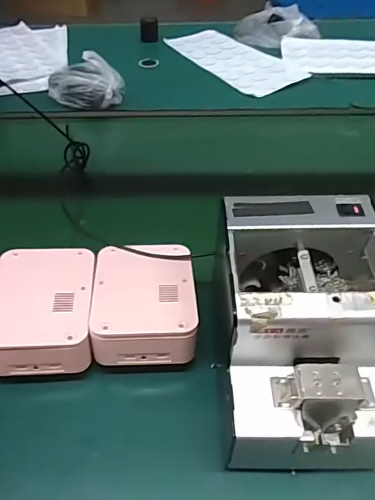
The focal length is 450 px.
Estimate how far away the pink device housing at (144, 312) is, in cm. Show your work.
Endpoints: (143, 244), (143, 365)
Real span ≈ 12.1 cm
Span in pixels = 365 − 244 = 121 px
Distance = focal length × real span ÷ span in pixels = 450 × 12.1 ÷ 121 = 45.0 cm
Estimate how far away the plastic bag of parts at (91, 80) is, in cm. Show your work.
Endpoints: (48, 80), (124, 80)
Real span ≈ 13.4 cm
Span in pixels = 124 − 48 = 76 px
Distance = focal length × real span ÷ span in pixels = 450 × 13.4 ÷ 76 = 79.3 cm
